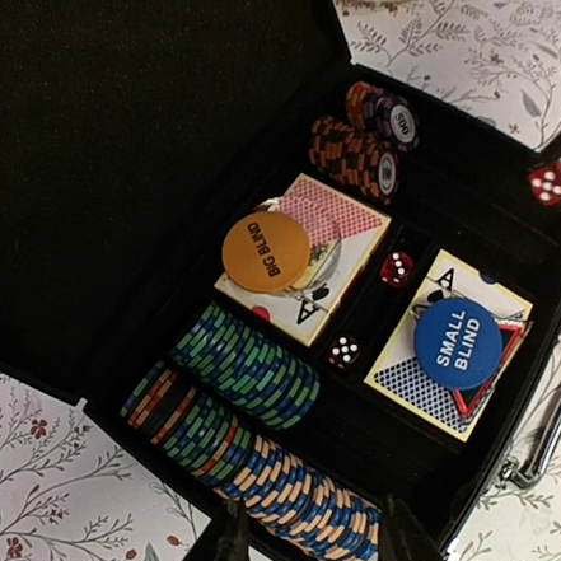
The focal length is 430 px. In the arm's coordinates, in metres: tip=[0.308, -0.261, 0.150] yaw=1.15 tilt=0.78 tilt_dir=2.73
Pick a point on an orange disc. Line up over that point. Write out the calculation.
Orange disc: at (266, 248)
Going straight down, the gripper lands at: (316, 480)
Error right in the picture ~ -0.026 m
Error up in the picture ~ 0.120 m
Picture right, in the arm's axes = (cos(yaw), sin(yaw)) = (cos(1.15), sin(1.15)) = (0.408, 0.913)
Picture up, in the arm's axes = (-sin(yaw), cos(yaw)) = (-0.913, 0.408)
Move = error right * picture right + error up * picture up = -0.026 * (0.408, 0.913) + 0.120 * (-0.913, 0.408) = (-0.120, 0.025) m
New position = tip + move = (0.308, -0.261) + (-0.120, 0.025) = (0.188, -0.236) m
Distance to move = sqrt((-0.120)**2 + 0.025**2) = 0.123 m
Lined up to begin with (within 0.02 m)? 0.123 >= 0.02, so no
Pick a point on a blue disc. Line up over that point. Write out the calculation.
Blue disc: at (458, 337)
Going straight down, the gripper lands at: (316, 480)
Error right in the picture ~ 0.073 m
Error up in the picture ~ 0.069 m
Picture right, in the arm's axes = (cos(yaw), sin(yaw)) = (cos(1.15), sin(1.15)) = (0.408, 0.913)
Picture up, in the arm's axes = (-sin(yaw), cos(yaw)) = (-0.913, 0.408)
Move = error right * picture right + error up * picture up = 0.073 * (0.408, 0.913) + 0.069 * (-0.913, 0.408) = (-0.033, 0.095) m
New position = tip + move = (0.308, -0.261) + (-0.033, 0.095) = (0.275, -0.166) m
Distance to move = sqrt((-0.033)**2 + 0.095**2) = 0.101 m
Lined up to begin with (within 0.02 m)? 0.101 >= 0.02, so no
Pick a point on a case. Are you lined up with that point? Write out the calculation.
Case: at (93, 140)
Going straight down, the gripper lands at: (316, 480)
Error right in the picture ~ -0.104 m
Error up in the picture ~ 0.147 m
Picture right, in the arm's axes = (cos(yaw), sin(yaw)) = (cos(1.15), sin(1.15)) = (0.408, 0.913)
Picture up, in the arm's axes = (-sin(yaw), cos(yaw)) = (-0.913, 0.408)
Move = error right * picture right + error up * picture up = -0.104 * (0.408, 0.913) + 0.147 * (-0.913, 0.408) = (-0.177, -0.035) m
New position = tip + move = (0.308, -0.261) + (-0.177, -0.035) = (0.131, -0.296) m
Distance to move = sqrt((-0.177)**2 + (-0.035)**2) = 0.180 m
Lined up (within 0.02 m)? 0.180 >= 0.02, so no
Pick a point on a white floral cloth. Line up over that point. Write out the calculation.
White floral cloth: at (33, 514)
Going straight down, the gripper lands at: (316, 480)
Error right in the picture ~ -0.188 m
Error up in the picture ~ -0.045 m
Picture right, in the arm's axes = (cos(yaw), sin(yaw)) = (cos(1.15), sin(1.15)) = (0.408, 0.913)
Picture up, in the arm's axes = (-sin(yaw), cos(yaw)) = (-0.913, 0.408)
Move = error right * picture right + error up * picture up = -0.188 * (0.408, 0.913) + (-0.045) * (-0.913, 0.408) = (-0.036, -0.190) m
New position = tip + move = (0.308, -0.261) + (-0.036, -0.190) = (0.272, -0.451) m
Distance to move = sqrt((-0.036)**2 + (-0.190)**2) = 0.193 m
Lined up to begin with (within 0.02 m)? 0.193 >= 0.02, so no
